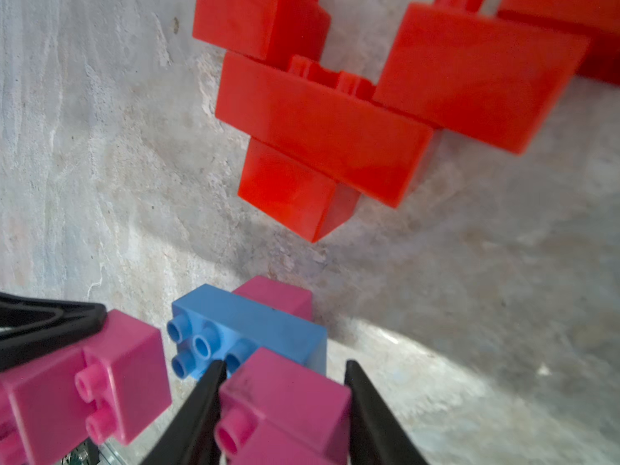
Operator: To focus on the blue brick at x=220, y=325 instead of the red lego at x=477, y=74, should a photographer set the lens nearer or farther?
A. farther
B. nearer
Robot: A
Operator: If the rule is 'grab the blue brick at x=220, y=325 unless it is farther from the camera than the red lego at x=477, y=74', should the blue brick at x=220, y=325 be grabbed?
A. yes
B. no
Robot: B
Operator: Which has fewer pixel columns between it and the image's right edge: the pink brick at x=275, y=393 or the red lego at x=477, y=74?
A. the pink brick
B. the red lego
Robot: B
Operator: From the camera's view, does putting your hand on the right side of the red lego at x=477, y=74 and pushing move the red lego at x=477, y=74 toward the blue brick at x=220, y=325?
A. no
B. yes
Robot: B
